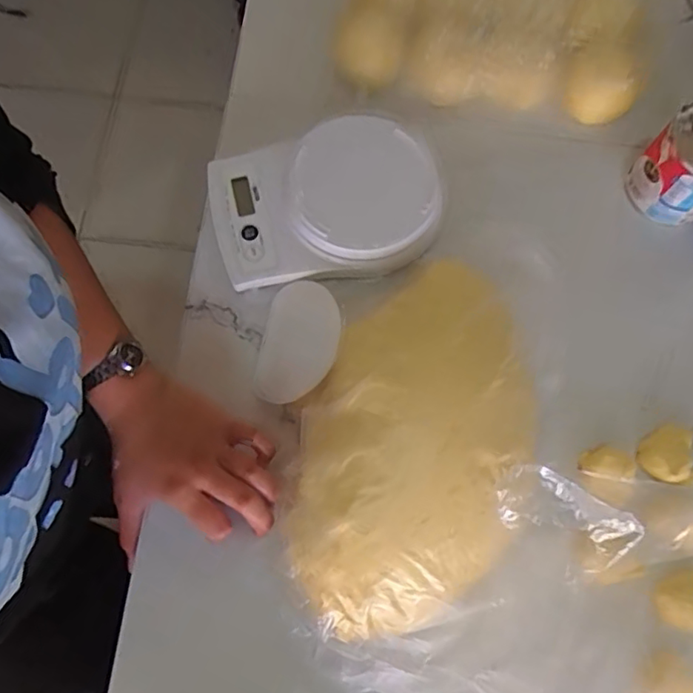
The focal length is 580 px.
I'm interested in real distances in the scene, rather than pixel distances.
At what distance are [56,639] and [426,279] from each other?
0.491 metres

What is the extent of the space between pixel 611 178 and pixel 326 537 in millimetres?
395

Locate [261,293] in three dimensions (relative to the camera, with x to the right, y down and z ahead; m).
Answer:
(-0.071, -0.044, 0.480)

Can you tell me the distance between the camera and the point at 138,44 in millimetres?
1625

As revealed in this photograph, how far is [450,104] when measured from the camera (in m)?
0.520

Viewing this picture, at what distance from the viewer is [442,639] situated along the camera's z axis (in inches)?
15.82

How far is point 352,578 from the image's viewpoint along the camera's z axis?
14.91 inches

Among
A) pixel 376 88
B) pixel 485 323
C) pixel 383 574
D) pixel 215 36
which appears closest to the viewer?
pixel 383 574

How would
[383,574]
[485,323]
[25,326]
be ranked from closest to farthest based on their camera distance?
[25,326] < [383,574] < [485,323]

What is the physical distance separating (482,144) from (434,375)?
0.774 feet

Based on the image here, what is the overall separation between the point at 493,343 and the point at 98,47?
5.633ft

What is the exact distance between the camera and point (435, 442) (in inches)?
15.38

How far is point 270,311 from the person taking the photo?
477 mm

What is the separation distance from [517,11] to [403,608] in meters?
0.490

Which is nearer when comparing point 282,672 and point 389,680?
point 389,680

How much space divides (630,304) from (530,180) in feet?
0.444

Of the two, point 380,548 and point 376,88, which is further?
point 376,88

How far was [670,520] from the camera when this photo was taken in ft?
1.318

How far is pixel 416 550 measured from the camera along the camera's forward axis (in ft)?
1.255

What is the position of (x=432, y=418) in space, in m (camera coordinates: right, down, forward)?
(0.059, 0.049, 0.393)

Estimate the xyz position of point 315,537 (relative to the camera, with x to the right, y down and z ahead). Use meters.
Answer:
(-0.021, 0.129, 0.390)

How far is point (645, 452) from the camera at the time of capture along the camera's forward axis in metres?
0.442

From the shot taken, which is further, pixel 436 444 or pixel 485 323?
pixel 485 323
